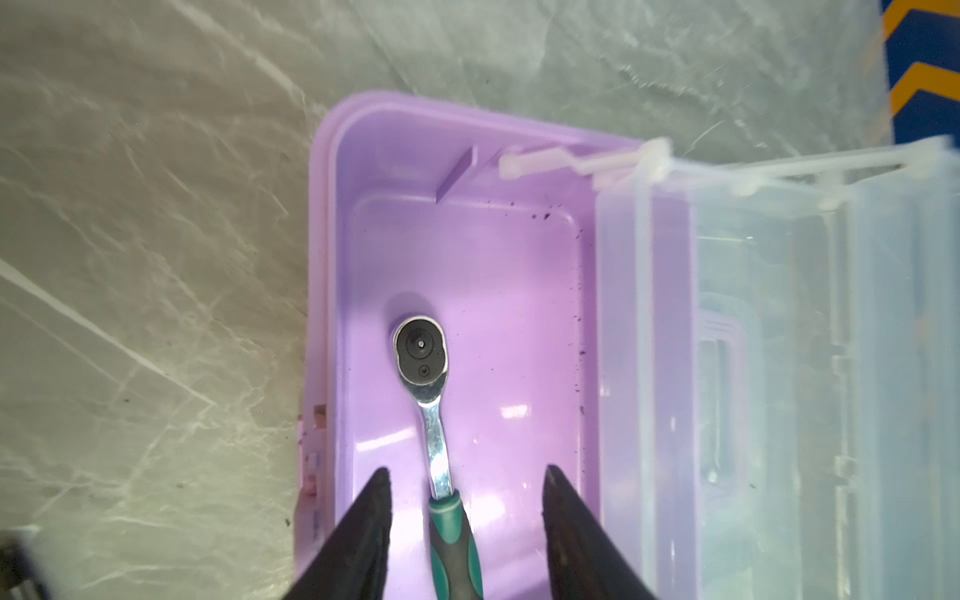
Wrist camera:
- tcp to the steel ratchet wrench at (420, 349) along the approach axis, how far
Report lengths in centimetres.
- Approx. 7.2 cm.
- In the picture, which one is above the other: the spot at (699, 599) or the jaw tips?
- The jaw tips appear above the spot at (699, 599) in the picture.
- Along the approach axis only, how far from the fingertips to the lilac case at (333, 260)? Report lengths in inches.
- Something like 1.3 in.
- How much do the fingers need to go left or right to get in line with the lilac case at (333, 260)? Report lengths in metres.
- 0.039 m left.
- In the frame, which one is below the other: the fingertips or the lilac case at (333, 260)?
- In the frame, the fingertips are below the lilac case at (333, 260).
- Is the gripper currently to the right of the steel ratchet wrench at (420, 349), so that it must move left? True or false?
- true
